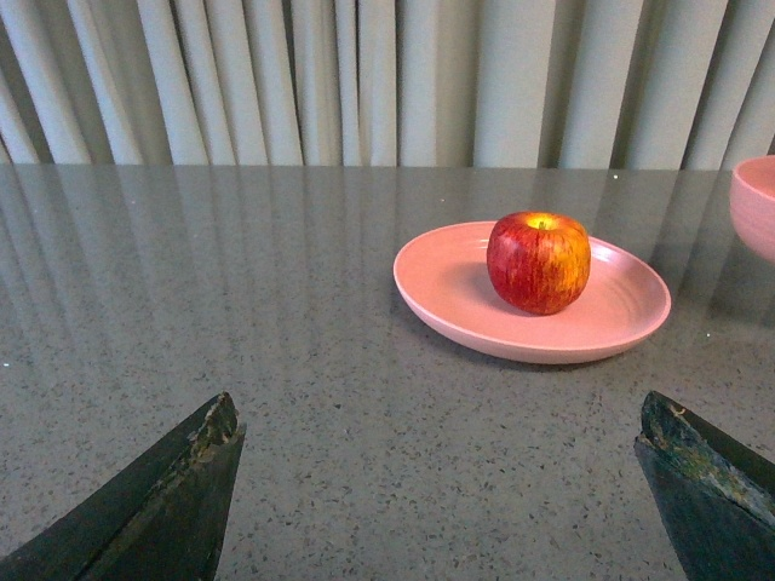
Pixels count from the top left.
- The bowl at (752, 190) is where the apple has to end up. Which way does it move, left or right?
- right
- I need the bowl at (752, 190) at the shallow pink plate at (440, 269). Do I move it left or right in the picture?
- left
- Would the gripper fingertips undershoot the apple given a forward move of 9 centimeters?
- yes
- With a forward move of 9 centimeters, do the fingertips end up beyond where they'd be level with the bowl at (752, 190)?
- no
